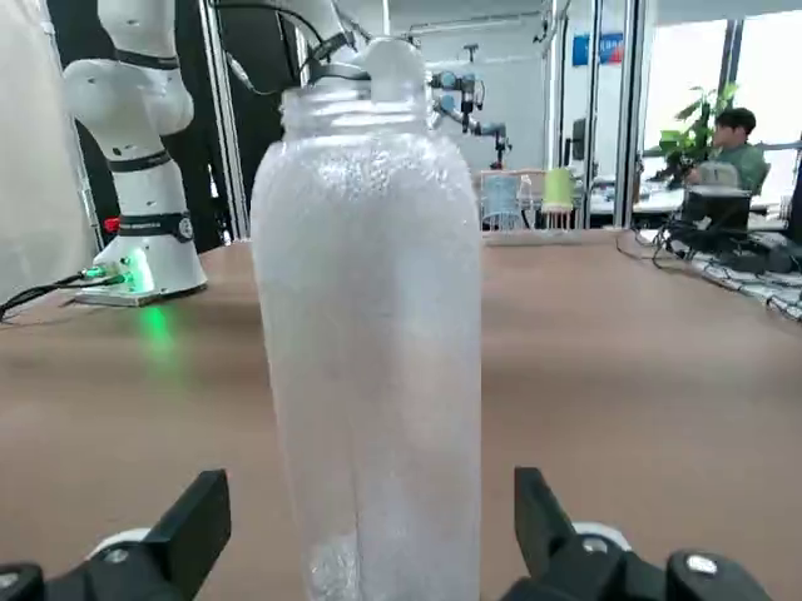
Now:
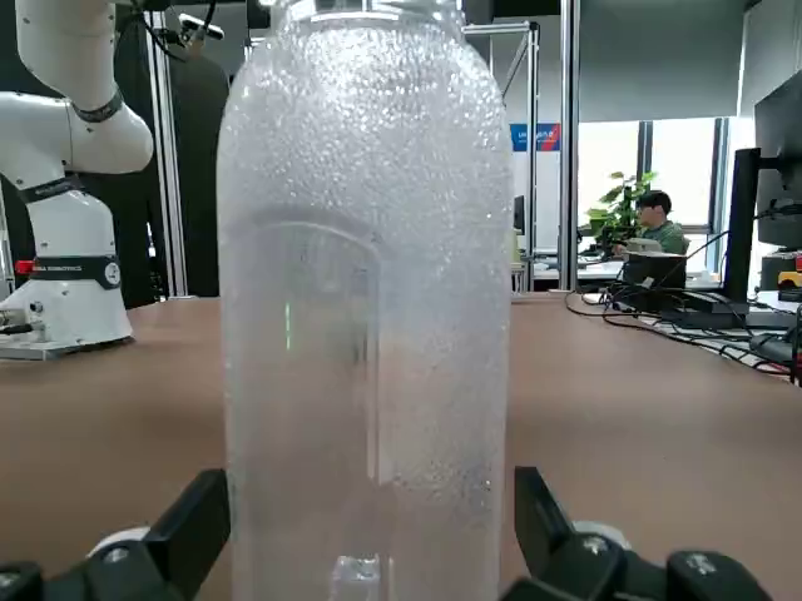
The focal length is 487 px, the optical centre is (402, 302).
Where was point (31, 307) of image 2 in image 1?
[122, 261]
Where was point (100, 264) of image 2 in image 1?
[175, 220]
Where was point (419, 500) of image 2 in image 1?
[429, 468]
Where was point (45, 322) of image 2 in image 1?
[134, 273]
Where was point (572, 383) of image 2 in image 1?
[606, 335]
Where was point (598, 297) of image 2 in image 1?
[653, 236]
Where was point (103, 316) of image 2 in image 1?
[180, 266]
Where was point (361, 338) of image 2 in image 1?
[387, 364]
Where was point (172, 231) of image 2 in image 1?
[232, 175]
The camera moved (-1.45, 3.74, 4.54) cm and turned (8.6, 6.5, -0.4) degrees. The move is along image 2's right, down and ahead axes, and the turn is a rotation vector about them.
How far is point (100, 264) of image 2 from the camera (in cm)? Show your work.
In image 1: (175, 220)
Lens distortion: small
With the camera's turn undone = (175, 220) rotated by (-8.6, -6.5, 0.4) degrees = (108, 289)
Shift in y = 289 - 264 = 25 px
Pixels from centre = 289 - 302 = -13 px
Depth = (focal length * move down - pixels from centre * move ahead) / shift = (487 * 3.74 - (-13) * 4.54) / 25 = (1821.38 - (-59.02)) / 25 = 1880.4 / 25 = 75.2 cm
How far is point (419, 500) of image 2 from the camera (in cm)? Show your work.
In image 1: (429, 468)
Lens distortion: small
With the camera's turn undone = (429, 468) rotated by (-8.6, -6.5, 0.4) degrees = (372, 555)
Shift in y = 555 - 500 = 55 px
Pixels from centre = 555 - 302 = 253 px
Depth = (focal length * move down - pixels from centre * move ahead) / shift = (487 * 3.74 - 253 * 4.54) / 55 = (1821.38 - 1148.62) / 55 = 672.76 / 55 = 12.2 cm
